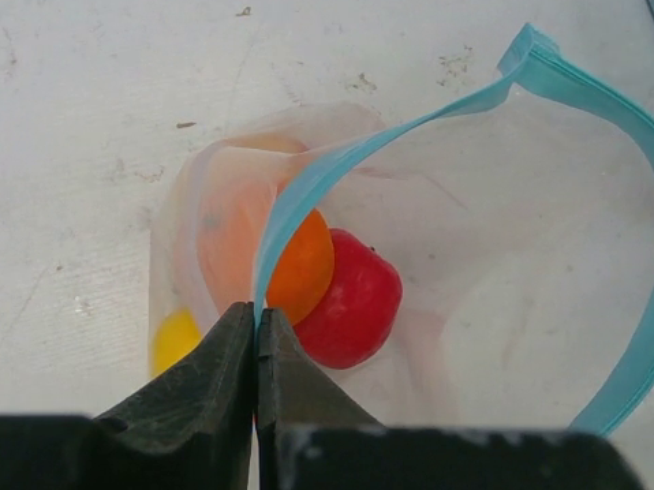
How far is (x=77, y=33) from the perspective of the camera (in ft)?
1.280

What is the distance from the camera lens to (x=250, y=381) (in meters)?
0.114

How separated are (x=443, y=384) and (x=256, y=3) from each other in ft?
0.944

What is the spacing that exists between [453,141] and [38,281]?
29.0 centimetres

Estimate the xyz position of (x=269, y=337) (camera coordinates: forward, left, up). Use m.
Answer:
(0.118, 0.012, -0.019)

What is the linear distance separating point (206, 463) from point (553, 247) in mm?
383

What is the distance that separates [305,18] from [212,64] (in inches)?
2.91

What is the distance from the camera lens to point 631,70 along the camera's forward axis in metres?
0.442

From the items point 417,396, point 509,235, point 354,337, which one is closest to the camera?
point 354,337

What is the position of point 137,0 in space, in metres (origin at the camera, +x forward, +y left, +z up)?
(0.400, 0.132, 0.170)

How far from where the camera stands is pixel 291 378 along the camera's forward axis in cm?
9.4

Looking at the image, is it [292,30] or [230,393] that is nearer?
[230,393]

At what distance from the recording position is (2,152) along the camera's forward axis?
0.369m

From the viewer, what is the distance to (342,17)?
0.419 metres

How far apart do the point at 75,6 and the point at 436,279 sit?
30.7 centimetres

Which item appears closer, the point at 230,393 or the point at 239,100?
the point at 230,393

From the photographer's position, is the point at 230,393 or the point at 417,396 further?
the point at 417,396

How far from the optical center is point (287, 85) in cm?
40.4

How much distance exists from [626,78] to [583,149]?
6.6cm

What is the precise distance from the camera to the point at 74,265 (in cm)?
36.4

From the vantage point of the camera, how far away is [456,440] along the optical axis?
0.108ft

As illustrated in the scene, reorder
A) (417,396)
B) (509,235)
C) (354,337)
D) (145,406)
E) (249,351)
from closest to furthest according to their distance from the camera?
(145,406) → (249,351) → (354,337) → (417,396) → (509,235)

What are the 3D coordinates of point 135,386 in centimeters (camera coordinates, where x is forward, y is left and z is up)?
(35.6, 11.8, -8.8)
